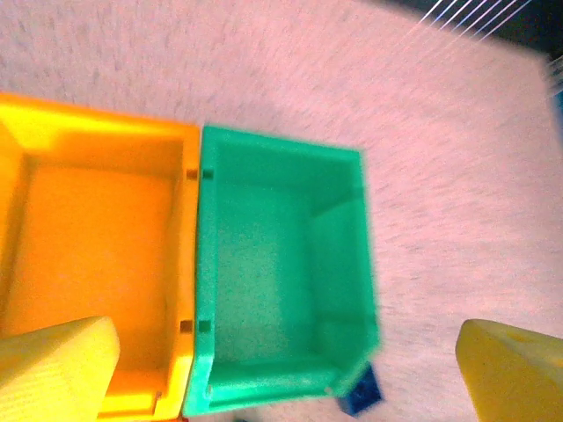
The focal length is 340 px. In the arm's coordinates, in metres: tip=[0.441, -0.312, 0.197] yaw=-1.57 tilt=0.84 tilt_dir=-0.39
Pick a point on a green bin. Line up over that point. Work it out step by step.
Green bin: at (281, 156)
Where the gripper would land: (210, 323)
Error right in the image: about 0.046 m
Error up in the image: about 0.114 m
Image right, in the arm's axes = (cos(yaw), sin(yaw)) = (cos(-1.57), sin(-1.57)) = (0.001, -1.000)
Image up, in the arm's axes = (-sin(yaw), cos(yaw)) = (1.000, 0.001)
Move = error right * image right + error up * image up = 0.046 * (0.001, -1.000) + 0.114 * (1.000, 0.001) = (0.114, -0.046) m
New position = tip + move = (0.441, -0.312) + (0.114, -0.046) = (0.555, -0.358) m
Distance to move = sqrt(0.114^2 + (-0.046)^2) = 0.123 m
Lined up already (within 0.02 m)? 0.123 >= 0.02, so no
